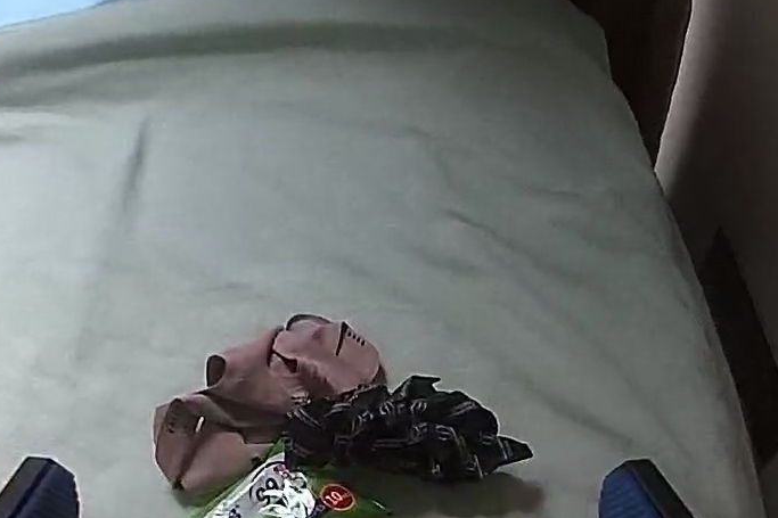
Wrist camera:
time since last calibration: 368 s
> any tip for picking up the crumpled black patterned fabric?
pinch a raised fold gently
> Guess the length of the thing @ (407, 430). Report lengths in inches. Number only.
4.6
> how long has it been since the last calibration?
368 seconds
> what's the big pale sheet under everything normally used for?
it's used to cover a bed or mattress.
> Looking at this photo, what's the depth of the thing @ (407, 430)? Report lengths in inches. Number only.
13.6
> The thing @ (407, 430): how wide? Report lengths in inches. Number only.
2.0
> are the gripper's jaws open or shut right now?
wide open
